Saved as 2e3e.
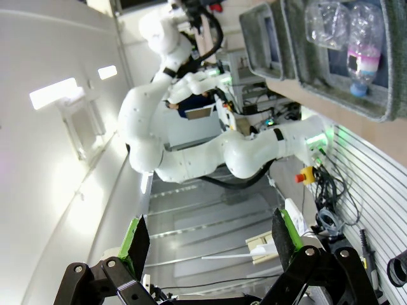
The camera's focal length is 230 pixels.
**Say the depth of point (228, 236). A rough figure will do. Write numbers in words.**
twelve feet

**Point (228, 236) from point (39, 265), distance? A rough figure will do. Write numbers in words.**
nine feet

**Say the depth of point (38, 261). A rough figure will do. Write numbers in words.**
five feet

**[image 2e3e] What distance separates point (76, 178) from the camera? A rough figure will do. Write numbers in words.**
seven feet

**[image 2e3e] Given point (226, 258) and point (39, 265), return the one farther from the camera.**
point (226, 258)

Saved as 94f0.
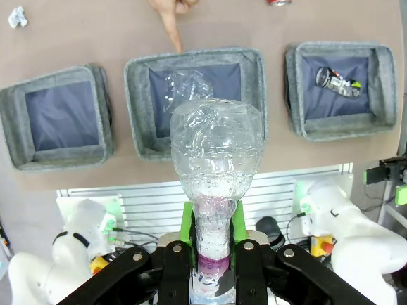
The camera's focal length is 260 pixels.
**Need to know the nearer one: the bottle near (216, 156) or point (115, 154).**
the bottle near (216, 156)

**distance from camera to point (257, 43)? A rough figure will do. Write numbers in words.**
two feet

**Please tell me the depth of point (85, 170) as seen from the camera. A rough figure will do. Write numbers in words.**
two feet

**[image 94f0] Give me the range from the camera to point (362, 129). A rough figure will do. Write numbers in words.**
two feet

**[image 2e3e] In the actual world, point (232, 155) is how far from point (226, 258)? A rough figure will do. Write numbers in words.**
ten feet

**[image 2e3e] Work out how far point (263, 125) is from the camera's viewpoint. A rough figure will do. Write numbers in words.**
nine feet

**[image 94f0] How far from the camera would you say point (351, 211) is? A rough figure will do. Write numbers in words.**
two feet

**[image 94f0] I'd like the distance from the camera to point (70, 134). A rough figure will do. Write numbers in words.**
two feet

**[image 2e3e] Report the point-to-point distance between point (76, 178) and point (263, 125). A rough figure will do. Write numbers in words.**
seven feet

